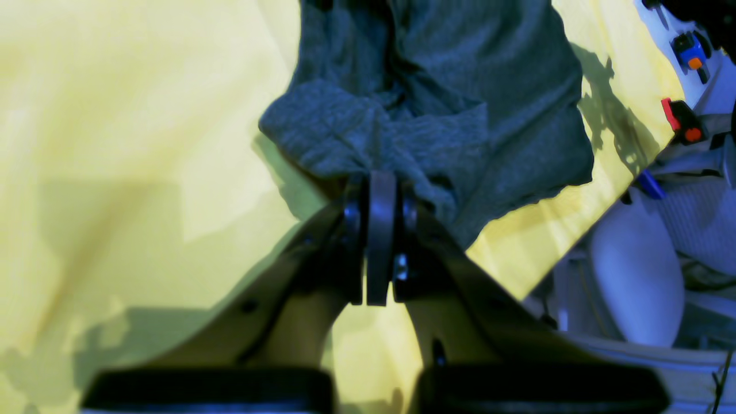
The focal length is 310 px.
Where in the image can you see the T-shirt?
(449, 85)

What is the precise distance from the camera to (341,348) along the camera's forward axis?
169mm

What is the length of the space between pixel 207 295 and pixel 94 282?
4.1 cm

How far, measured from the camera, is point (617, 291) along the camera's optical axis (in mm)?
1011

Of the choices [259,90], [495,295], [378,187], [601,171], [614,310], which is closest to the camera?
[495,295]

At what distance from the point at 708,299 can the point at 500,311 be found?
5.518ft

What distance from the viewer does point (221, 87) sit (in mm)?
155

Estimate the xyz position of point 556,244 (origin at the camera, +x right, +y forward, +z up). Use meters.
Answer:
(0.172, 0.286, -0.038)

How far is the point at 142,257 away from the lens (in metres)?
0.131

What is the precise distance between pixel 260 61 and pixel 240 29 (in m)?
0.019

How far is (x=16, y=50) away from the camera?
12.1 centimetres

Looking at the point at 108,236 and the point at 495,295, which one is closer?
the point at 495,295

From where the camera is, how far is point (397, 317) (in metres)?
0.184

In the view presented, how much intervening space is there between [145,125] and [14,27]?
56 mm

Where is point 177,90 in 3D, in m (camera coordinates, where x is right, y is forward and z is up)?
(-0.089, 0.146, 0.052)

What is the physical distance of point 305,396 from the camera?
39mm

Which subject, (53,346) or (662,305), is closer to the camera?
(53,346)

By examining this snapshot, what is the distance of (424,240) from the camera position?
8.8 centimetres
